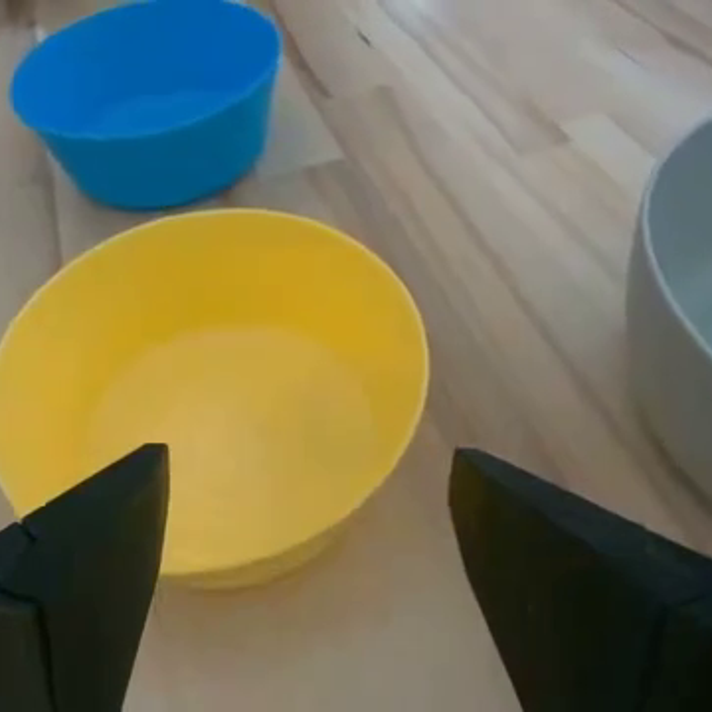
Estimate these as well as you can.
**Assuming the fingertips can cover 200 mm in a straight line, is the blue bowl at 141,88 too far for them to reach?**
Yes

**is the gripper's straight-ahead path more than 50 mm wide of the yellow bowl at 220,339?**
No

